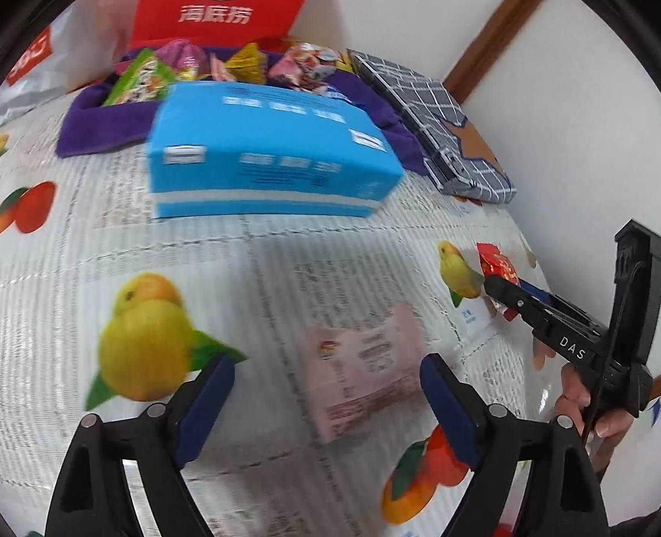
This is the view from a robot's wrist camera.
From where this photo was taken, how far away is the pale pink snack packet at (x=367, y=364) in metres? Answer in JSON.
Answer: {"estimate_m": 0.12}
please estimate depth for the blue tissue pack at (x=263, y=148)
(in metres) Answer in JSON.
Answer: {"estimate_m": 0.12}
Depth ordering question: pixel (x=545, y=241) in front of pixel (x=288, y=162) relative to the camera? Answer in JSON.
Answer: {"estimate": false}
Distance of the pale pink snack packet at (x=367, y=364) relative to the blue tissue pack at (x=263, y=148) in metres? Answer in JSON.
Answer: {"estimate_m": 0.12}
